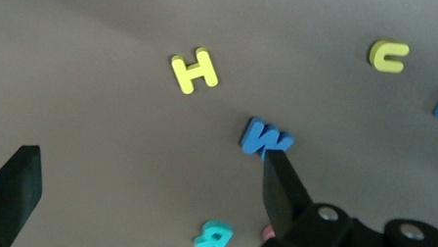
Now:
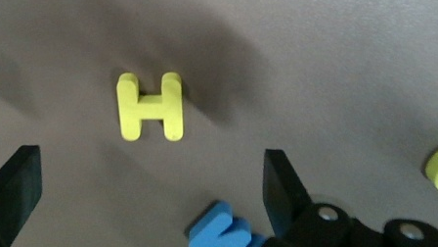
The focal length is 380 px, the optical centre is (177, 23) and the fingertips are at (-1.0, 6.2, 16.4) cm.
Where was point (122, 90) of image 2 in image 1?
[176, 65]
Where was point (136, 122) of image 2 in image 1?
[188, 81]
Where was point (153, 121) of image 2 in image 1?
[197, 79]
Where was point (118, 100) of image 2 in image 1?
[175, 71]
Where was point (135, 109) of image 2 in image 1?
[186, 73]
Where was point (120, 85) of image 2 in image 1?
[174, 63]
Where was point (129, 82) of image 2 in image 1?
[179, 60]
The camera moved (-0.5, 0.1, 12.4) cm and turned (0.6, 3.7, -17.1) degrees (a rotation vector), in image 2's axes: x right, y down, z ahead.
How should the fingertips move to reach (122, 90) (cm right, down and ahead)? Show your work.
Same point in image 1: (176, 65)
Lens distortion: small
With the camera's turn undone = (176, 65) rotated by (-0.6, -3.7, 17.1) degrees = (139, 63)
Disparity in y = 63 - 90 = -27 px
Pixels from centre = 63 - 23 = 40 px
Depth = (focal length * move down - pixels from centre * move ahead) / disparity = (380 * 0.1 - 40 * 12.4) / (-27) = (38 - 496) / (-27) = -458 / (-27) = 17.0 cm
Right of the camera = (x - centre x) * depth / focal length = (122 - 177) * 17.0 / 380 = -2.5 cm
Down from the camera = (y - centre y) * depth / focal length = (90 - 23) * 17.0 / 380 = 3.0 cm
From the fingertips = (right, down, depth) - fingertips = (-2.5, 3.0, 17.0) - (-1.0, 6.2, 16.4) = (-1.5, -3.2, 0.6) cm
Would the fingertips close on that exact spot? no
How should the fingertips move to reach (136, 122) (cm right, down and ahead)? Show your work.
Same point in image 1: (188, 81)
Lens distortion: small
With the camera's turn undone = (188, 81) rotated by (-0.6, -3.7, 17.1) degrees = (146, 82)
Disparity in y = 82 - 122 = -40 px
Pixels from centre = 82 - 23 = 59 px
Depth = (focal length * move down - pixels from centre * move ahead) / disparity = (380 * 0.1 - 59 * 12.4) / (-40) = (38 - 731.6) / (-40) = -693.6 / (-40) = 17.3 cm
Right of the camera = (x - centre x) * depth / focal length = (136 - 177) * 17.3 / 380 = -1.9 cm
Down from the camera = (y - centre y) * depth / focal length = (122 - 23) * 17.3 / 380 = 4.5 cm
From the fingertips = (right, down, depth) - fingertips = (-1.9, 4.5, 17.3) - (-1.0, 6.2, 16.4) = (-0.9, -1.7, 0.9) cm
Would the fingertips close on that exact spot? maybe
